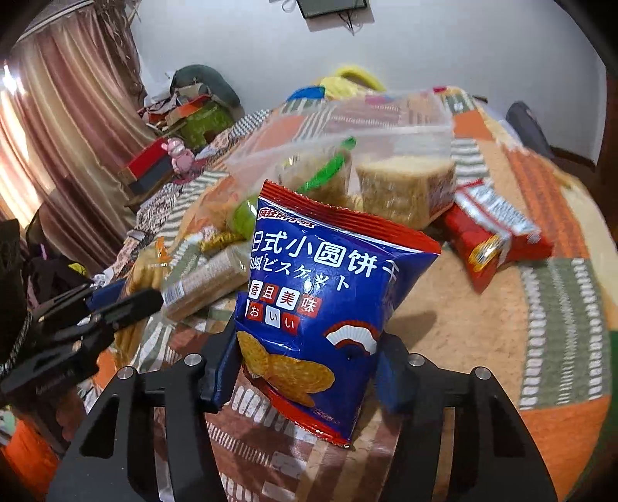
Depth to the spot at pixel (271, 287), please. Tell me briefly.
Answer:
93 mm from the camera.
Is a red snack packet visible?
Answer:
Yes
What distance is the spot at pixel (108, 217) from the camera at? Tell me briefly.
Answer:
1291 mm.
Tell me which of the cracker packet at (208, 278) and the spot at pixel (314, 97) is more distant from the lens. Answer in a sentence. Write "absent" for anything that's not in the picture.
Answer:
The spot at pixel (314, 97) is the farther one.
